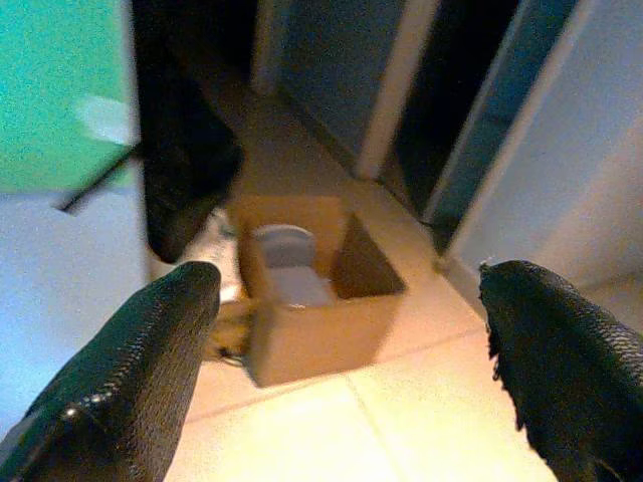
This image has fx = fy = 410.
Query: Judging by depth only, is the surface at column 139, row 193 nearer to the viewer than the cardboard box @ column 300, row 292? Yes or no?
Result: Yes.
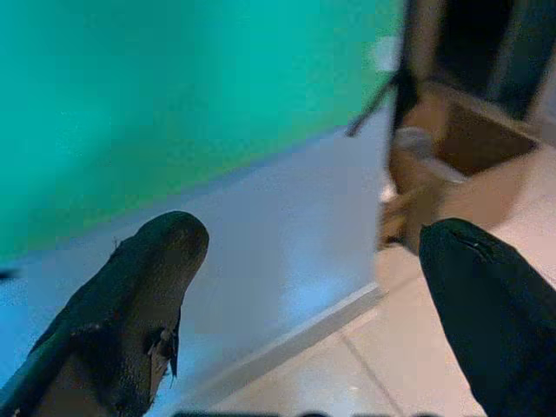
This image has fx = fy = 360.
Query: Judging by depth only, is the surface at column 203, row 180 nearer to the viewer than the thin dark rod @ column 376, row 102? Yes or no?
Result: Yes.
